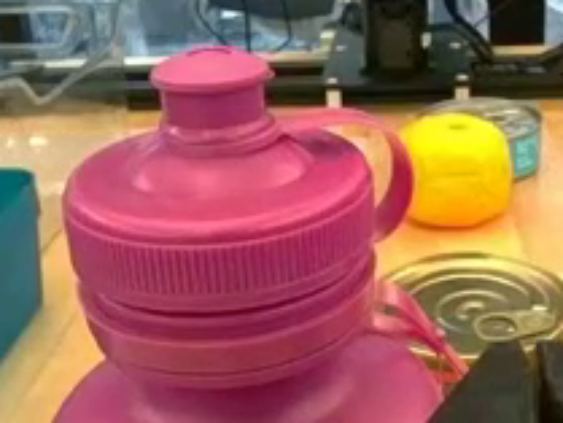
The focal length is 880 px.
<question>Which is nearest the camera out of the purple bottle @ (x=227, y=324) and the spot at (x=502, y=383)?</question>
<answer>The spot at (x=502, y=383).</answer>
<question>What distance separates the spot at (x=276, y=284) from the camera?</question>
<answer>12.1 centimeters.</answer>
<question>I'd like the distance from the camera to the spot at (x=162, y=305).</question>
<answer>12.3 centimeters.</answer>
<question>Report the depth value at the spot at (x=510, y=173).</question>
<answer>49.8 centimeters.</answer>
<question>If I'm looking through this camera, how far away is the spot at (x=542, y=28)?</question>
<answer>76.9 centimeters.</answer>
<question>Using depth, how far is the spot at (x=276, y=284) from the purple bottle @ (x=227, y=324)?</question>
<answer>0.9 centimeters.</answer>
<question>depth from camera for the spot at (x=518, y=1)</question>
<answer>76.5 centimeters.</answer>
<question>What's the z-distance of the spot at (x=497, y=173) from the camera?</question>
<answer>48.9 centimeters.</answer>
